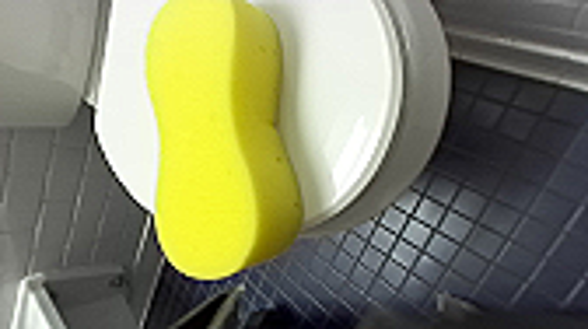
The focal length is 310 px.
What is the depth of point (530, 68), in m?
0.515
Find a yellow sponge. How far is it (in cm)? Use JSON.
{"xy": [229, 208], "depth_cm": 22.3}
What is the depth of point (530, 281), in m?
0.518
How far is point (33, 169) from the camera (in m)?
0.723
